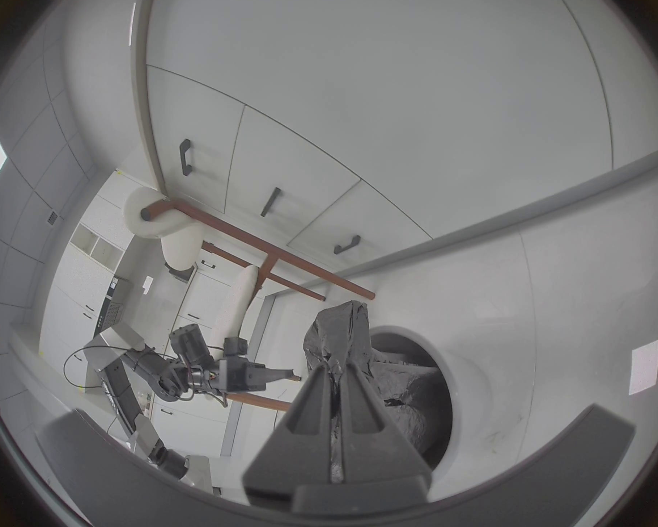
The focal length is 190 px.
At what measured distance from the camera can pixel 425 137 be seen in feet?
0.657

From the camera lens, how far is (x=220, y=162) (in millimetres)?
327

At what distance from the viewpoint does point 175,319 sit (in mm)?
1216

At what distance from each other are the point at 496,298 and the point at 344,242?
15.21 inches

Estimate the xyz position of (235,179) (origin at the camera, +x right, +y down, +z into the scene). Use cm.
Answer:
(-20.6, -18.3, 36.6)

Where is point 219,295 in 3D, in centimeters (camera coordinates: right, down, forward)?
(-92.7, 27.1, 143.7)

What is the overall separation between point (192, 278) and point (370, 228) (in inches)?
61.29

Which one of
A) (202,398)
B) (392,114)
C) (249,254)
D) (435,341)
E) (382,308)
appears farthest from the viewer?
(202,398)

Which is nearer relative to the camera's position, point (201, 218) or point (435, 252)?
point (201, 218)

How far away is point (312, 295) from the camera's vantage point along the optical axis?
892 millimetres

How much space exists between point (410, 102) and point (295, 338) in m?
1.083

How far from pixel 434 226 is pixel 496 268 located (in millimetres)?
174

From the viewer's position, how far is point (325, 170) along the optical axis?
29.9cm

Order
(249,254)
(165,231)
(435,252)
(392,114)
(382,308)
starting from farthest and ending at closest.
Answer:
1. (249,254)
2. (382,308)
3. (435,252)
4. (165,231)
5. (392,114)

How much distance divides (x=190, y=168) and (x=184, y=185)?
0.342 feet

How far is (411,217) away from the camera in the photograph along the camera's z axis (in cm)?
34.5

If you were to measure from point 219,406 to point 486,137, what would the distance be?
2.030 meters

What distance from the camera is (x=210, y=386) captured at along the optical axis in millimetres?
241

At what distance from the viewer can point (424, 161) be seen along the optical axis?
0.233 metres

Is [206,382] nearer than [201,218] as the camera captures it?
Yes

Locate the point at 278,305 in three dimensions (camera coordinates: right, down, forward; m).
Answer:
(-0.427, 0.353, 1.535)

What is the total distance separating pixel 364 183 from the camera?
0.305 metres
